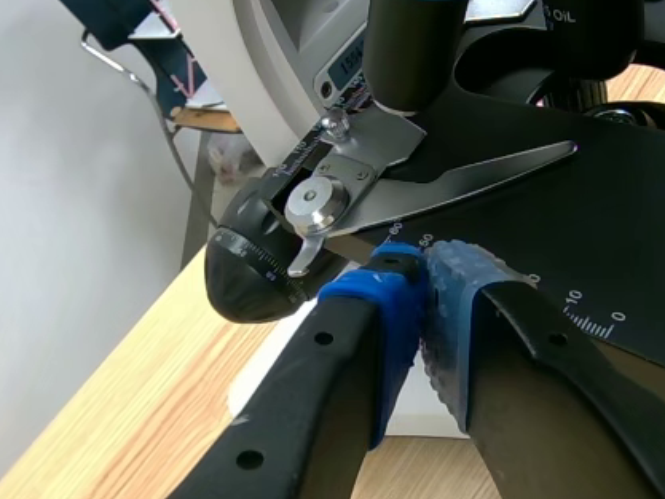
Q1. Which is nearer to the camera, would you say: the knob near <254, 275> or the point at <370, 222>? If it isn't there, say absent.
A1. the point at <370, 222>

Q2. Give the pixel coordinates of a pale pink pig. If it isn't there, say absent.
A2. absent

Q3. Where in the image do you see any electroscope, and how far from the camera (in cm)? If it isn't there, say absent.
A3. absent

